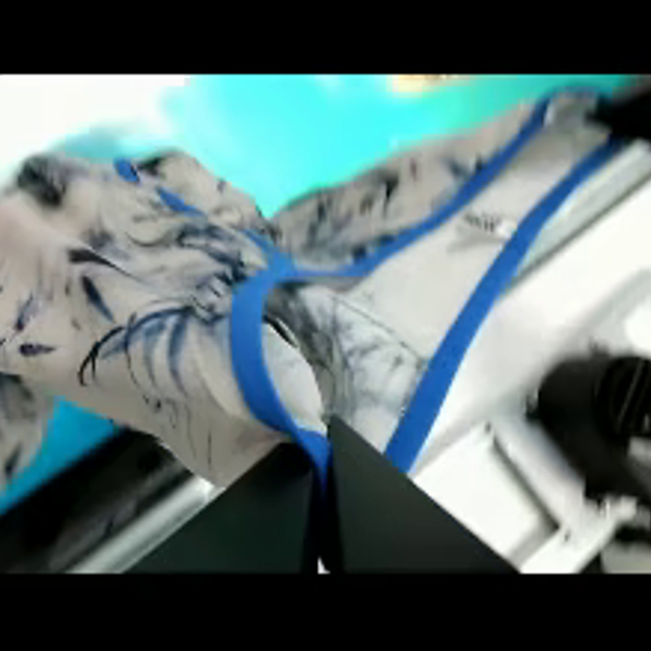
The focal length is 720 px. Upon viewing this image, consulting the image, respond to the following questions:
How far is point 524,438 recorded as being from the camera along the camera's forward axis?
24.50 inches

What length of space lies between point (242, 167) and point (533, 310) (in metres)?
0.288

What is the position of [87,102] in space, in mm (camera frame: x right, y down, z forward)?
(-179, -169, 536)

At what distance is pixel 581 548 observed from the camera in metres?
0.627

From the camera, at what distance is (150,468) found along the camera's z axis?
51.3 cm

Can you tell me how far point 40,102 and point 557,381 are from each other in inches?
18.34

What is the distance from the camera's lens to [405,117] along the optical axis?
0.638 meters

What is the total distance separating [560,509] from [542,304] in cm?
18.2

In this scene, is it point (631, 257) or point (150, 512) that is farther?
point (631, 257)

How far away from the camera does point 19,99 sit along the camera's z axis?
519 mm

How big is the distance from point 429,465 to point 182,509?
0.205 metres

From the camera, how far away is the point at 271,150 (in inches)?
23.05

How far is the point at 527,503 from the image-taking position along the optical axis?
624mm

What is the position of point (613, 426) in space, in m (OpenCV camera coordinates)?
(0.210, 0.074, 0.524)

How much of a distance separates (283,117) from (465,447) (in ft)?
1.032

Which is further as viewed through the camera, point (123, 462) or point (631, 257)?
point (631, 257)

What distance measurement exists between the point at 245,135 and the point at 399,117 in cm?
14.6

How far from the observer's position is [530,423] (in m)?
0.627

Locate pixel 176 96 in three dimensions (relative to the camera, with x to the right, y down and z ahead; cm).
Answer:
(-11.7, -18.0, 56.1)

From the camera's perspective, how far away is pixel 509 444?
61.5 centimetres
